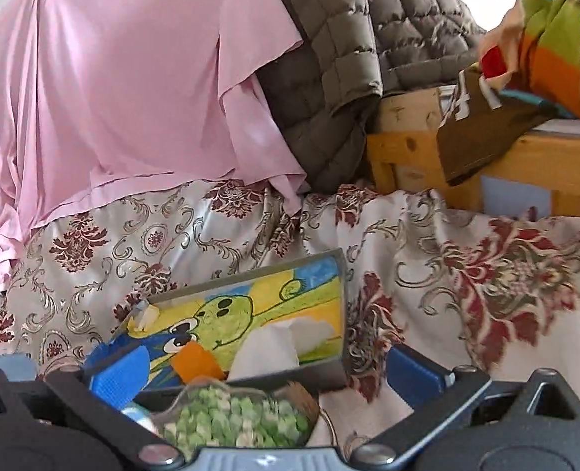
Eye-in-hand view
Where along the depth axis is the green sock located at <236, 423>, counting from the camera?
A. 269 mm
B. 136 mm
A.
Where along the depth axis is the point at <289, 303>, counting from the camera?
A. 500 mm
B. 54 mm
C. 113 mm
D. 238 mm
A.
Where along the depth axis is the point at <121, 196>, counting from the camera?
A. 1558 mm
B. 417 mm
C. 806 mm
C.
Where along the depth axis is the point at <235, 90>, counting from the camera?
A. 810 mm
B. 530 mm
A.
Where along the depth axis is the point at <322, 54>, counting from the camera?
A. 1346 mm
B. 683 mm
B.
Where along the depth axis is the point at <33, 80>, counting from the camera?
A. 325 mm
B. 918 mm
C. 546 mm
B.
